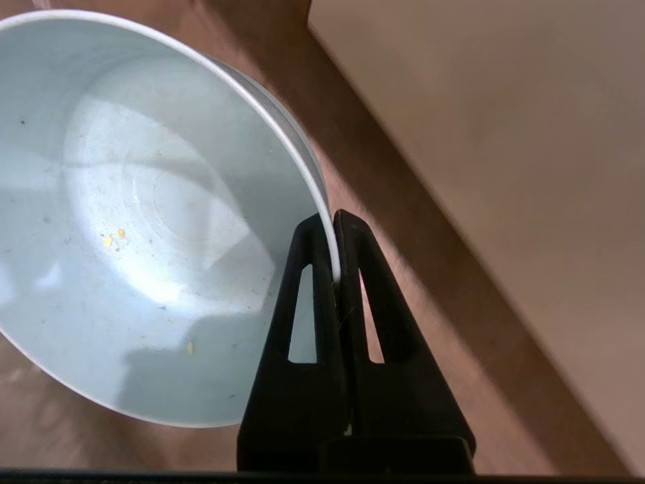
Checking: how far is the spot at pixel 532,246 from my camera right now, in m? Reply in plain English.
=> The spot at pixel 532,246 sits 0.402 meters from the camera.
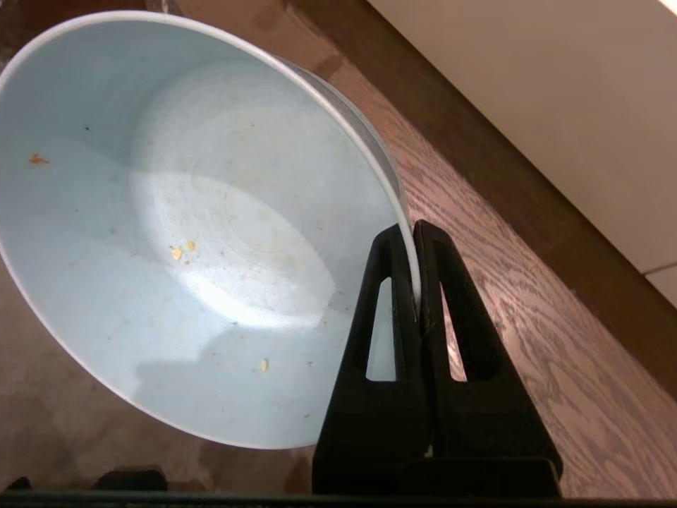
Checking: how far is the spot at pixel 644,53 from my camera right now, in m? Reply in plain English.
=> The spot at pixel 644,53 sits 0.358 meters from the camera.
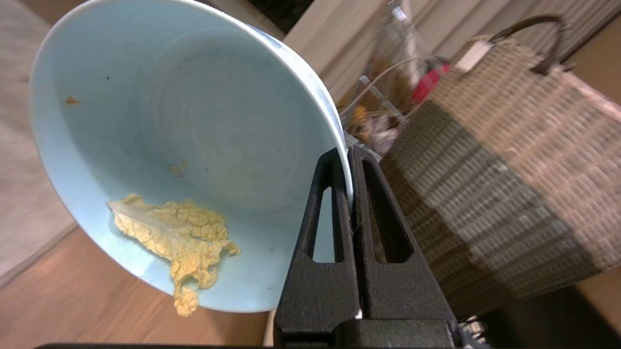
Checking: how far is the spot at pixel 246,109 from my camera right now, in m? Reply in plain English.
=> The spot at pixel 246,109 sits 0.168 meters from the camera.
